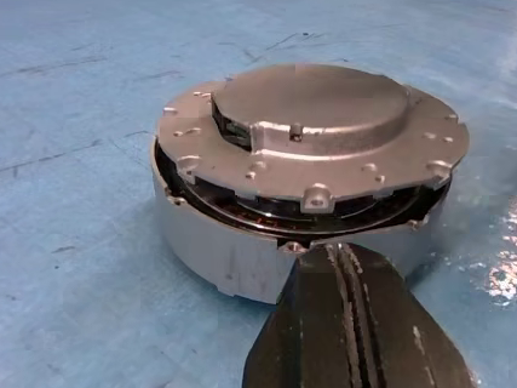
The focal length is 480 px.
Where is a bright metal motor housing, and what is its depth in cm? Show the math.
Location: (277, 160)
Opposite edges: (158, 209), (468, 142)
Size in pixels = sqrt((468 - 158)^2 + (209 - 142)^2) = 317 px
Actual size ≈ 9.1 cm
Distance from the camera = focal length * actual size / size in pixels = 480 * 9.1 / 317 = 13.8 cm
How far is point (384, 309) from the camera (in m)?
0.072
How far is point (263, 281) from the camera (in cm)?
12.6
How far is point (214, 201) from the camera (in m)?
0.126
